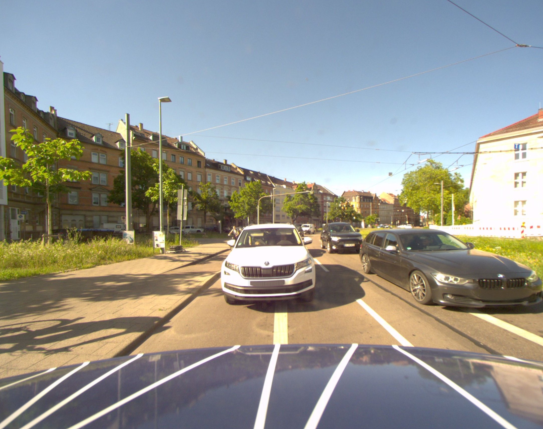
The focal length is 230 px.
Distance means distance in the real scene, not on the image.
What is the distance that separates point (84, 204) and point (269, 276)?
47.0 meters

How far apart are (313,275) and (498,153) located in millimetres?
39018

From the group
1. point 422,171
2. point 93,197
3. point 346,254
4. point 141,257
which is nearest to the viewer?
point 141,257

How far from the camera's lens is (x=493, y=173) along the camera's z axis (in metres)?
29.3

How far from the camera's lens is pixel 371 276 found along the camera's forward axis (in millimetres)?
6593

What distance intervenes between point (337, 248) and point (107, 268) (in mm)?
9923

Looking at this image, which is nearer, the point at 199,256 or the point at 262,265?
the point at 262,265

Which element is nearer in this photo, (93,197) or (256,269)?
(256,269)

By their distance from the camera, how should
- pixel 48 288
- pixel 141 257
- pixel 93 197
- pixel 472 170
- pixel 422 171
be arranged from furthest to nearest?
pixel 422 171 > pixel 472 170 > pixel 93 197 > pixel 141 257 > pixel 48 288

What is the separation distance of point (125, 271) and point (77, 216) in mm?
40197

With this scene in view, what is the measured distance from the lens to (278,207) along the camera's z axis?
8022cm

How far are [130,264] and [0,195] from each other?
25.8m

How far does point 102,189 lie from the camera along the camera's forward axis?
135 feet

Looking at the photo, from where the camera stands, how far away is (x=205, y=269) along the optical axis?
9.39 m

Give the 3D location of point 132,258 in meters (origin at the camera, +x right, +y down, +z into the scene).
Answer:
(-6.27, 2.03, 10.48)

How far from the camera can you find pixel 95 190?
40452mm

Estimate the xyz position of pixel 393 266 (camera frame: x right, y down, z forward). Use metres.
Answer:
(2.79, 1.18, 5.02)

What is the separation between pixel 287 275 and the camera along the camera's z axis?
12.9 ft

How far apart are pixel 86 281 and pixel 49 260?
8.88 feet

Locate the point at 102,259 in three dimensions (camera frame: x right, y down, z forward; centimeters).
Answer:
(-682, 184, 942)

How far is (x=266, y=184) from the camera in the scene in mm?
74547

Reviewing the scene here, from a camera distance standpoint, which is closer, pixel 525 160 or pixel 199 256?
pixel 199 256

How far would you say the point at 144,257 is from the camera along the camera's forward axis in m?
11.2
